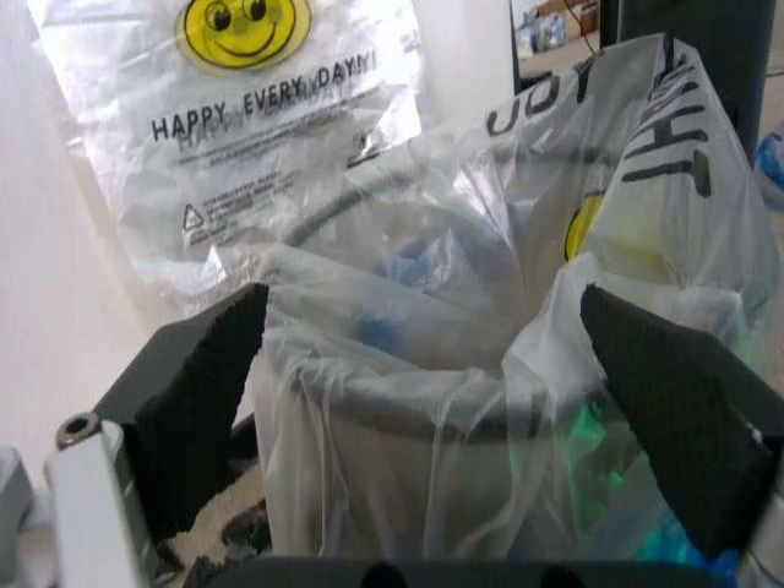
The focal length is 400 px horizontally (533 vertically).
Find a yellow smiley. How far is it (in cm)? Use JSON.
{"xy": [222, 33], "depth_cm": 37.6}
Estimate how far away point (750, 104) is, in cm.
65.4
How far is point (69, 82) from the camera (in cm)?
31.4
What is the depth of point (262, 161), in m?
0.41
